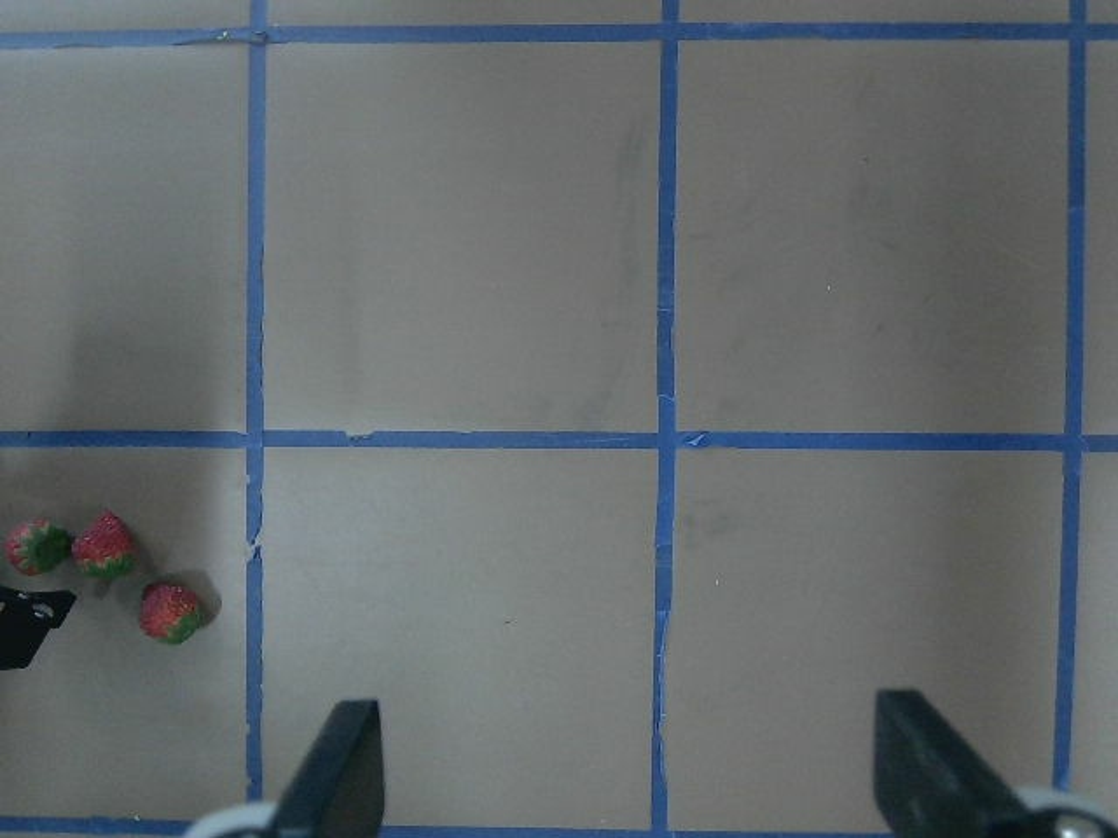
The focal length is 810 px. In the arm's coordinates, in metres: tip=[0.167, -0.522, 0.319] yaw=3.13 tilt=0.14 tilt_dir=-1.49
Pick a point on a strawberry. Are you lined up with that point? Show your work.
Strawberry: at (102, 549)
Spot straight below the gripper: (596, 540)
Gap right in the image ≈ -0.279 m
Gap up in the image ≈ 0.004 m
Image right, in the arm's axes = (cos(yaw), sin(yaw)) = (cos(3.13), sin(3.13)) = (-1.000, 0.012)
Image up, in the arm's axes = (-sin(yaw), cos(yaw)) = (-0.012, -1.000)
Move = gap right * image right + gap up * image up = -0.279 * (-1.000, 0.012) + 0.004 * (-0.012, -1.000) = (0.279, -0.007) m
New position = tip + move = (0.167, -0.522) + (0.279, -0.007) = (0.446, -0.529) m
Distance to move = sqrt(0.279^2 + (-0.007)^2) = 0.279 m
Lined up (within 0.02 m)? 0.279 >= 0.02, so no
